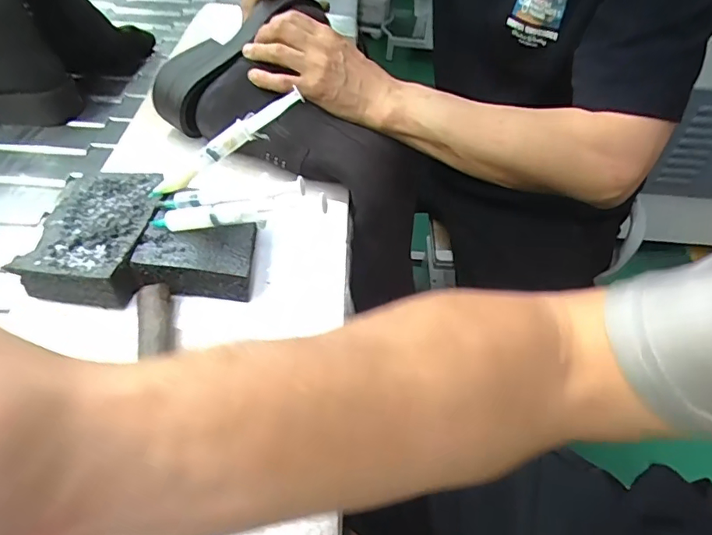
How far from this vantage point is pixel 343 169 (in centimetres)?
50.1

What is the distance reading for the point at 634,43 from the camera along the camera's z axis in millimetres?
449

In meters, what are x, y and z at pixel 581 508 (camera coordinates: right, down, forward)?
(0.185, 0.198, 0.404)

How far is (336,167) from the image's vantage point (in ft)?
1.624

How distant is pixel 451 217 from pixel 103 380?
0.756m

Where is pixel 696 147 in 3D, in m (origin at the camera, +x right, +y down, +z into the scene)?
(0.857, -0.303, 1.241)

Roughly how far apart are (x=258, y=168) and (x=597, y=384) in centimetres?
37.6

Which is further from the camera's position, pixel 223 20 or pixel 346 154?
pixel 223 20

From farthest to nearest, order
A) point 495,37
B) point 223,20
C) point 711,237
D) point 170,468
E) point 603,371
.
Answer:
point 711,237, point 223,20, point 495,37, point 603,371, point 170,468

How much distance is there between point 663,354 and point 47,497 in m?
0.242

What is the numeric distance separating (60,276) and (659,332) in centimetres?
37.9

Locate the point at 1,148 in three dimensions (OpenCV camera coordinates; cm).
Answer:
(-43.5, -14.6, 60.3)

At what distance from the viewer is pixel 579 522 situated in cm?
40.1

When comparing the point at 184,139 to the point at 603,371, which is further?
the point at 184,139

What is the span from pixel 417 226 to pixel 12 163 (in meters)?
0.641

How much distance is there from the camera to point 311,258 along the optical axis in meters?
0.520

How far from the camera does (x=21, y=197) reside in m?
0.556

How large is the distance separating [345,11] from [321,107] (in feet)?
1.326

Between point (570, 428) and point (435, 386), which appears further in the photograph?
point (570, 428)

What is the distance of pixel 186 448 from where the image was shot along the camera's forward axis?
14.8 centimetres

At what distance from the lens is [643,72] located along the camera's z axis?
0.452 m

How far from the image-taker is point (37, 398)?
4.72 inches

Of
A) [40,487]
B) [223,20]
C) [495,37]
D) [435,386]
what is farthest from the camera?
[223,20]
